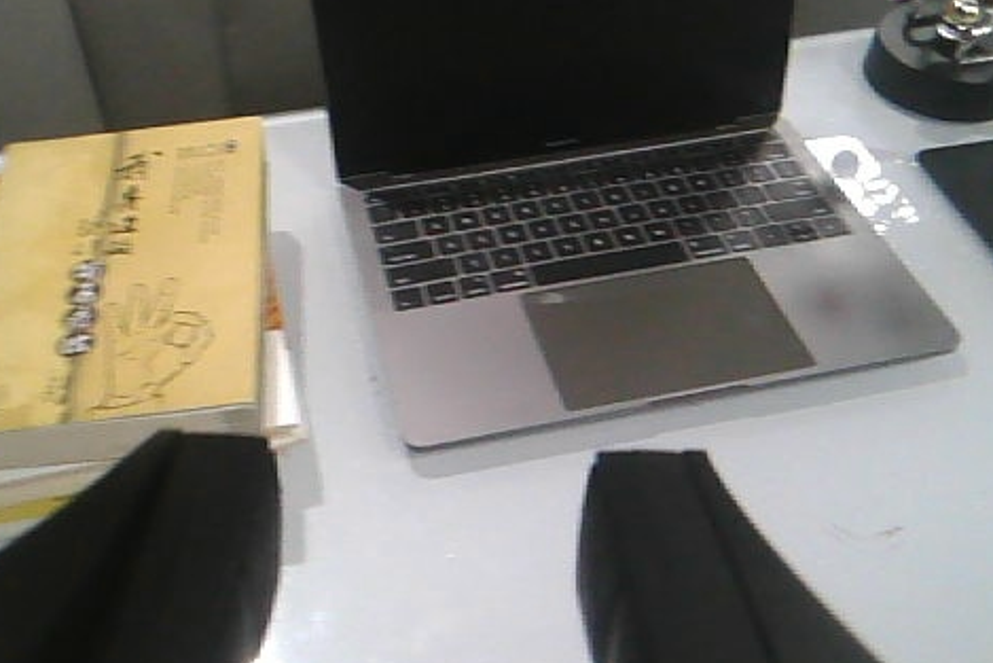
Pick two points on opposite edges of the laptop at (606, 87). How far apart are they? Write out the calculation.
Actual size ~ 29.4 cm
Edges: (332, 138), (786, 54)
Apparent size = sqrt((786 - 332)**2 + (138 - 54)**2) = 462 px
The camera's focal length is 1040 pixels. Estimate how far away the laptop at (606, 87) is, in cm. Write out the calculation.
Depth = focal length * actual size / apparent size = 1040 * 29.4 / 462 = 66.2 cm
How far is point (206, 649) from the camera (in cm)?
8.2
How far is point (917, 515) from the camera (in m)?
0.486
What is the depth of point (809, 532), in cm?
48.0
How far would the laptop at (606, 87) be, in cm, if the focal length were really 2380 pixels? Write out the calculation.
Depth = focal length * actual size / apparent size = 2380 * 29.4 / 462 = 151.5 cm
